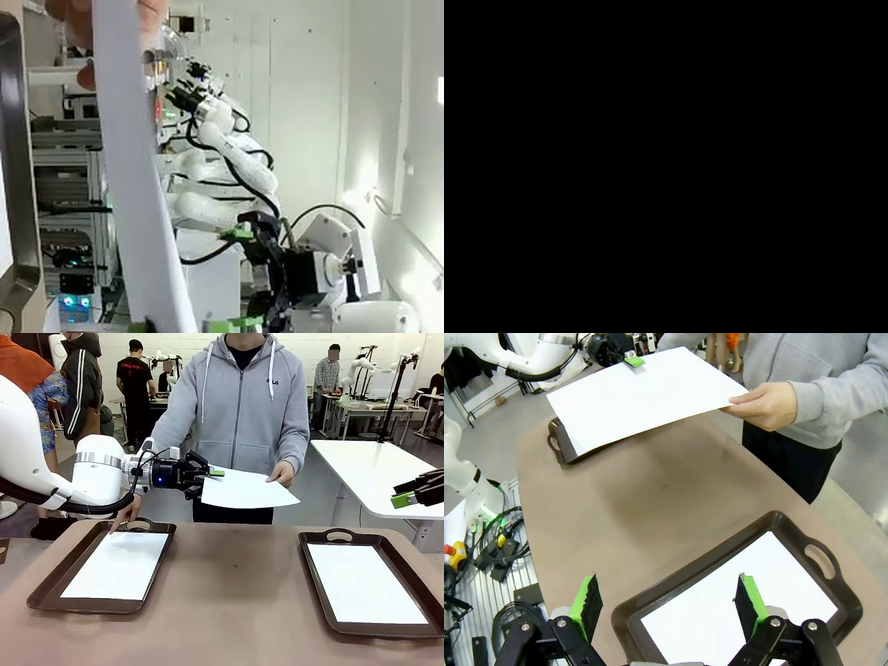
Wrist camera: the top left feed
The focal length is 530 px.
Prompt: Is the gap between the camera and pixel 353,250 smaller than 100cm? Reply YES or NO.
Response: YES

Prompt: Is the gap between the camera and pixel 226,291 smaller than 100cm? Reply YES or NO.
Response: NO

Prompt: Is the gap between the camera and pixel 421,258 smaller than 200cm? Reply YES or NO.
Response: NO

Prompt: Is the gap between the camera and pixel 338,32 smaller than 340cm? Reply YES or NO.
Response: NO

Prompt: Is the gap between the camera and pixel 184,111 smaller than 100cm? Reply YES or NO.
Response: NO

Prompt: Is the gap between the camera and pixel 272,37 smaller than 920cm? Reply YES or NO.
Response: YES

